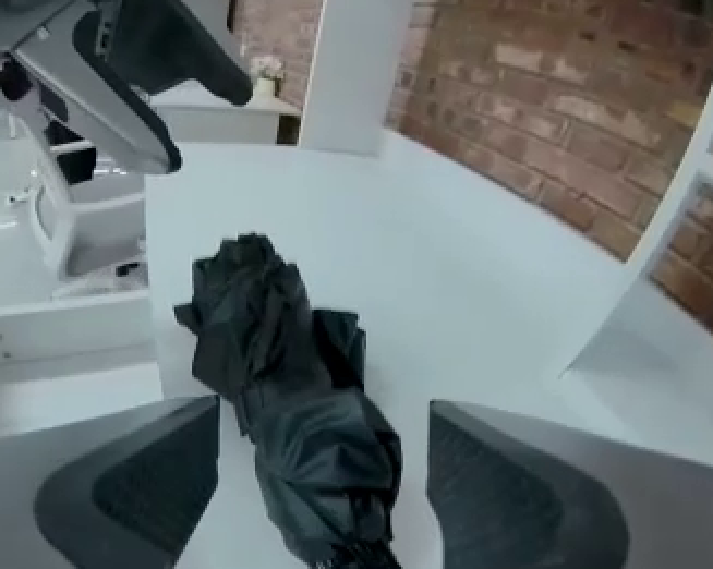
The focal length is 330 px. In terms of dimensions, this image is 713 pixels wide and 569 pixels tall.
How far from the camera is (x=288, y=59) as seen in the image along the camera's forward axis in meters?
1.37

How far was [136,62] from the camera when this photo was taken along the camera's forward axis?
6.53 inches

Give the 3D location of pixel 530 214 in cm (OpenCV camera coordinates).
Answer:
(31.9, -12.0, 56.5)

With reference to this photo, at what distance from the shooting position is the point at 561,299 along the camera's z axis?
48.4 cm

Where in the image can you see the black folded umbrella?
(299, 439)

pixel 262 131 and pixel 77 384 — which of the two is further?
pixel 262 131

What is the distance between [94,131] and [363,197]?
0.53 meters

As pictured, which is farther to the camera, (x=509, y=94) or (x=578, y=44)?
(x=509, y=94)

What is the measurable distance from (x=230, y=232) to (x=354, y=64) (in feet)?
1.80

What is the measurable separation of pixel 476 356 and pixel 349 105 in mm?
673

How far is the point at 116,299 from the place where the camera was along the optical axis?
332mm

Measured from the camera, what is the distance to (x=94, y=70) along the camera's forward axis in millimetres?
109

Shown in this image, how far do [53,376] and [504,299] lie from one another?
59.0cm

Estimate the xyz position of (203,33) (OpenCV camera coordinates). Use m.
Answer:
(-0.091, -0.151, 0.154)

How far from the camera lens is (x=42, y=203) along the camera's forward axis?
763 mm

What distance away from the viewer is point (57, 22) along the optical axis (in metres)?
0.09

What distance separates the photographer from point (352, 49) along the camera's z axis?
0.66 m

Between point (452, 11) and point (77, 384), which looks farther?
point (452, 11)
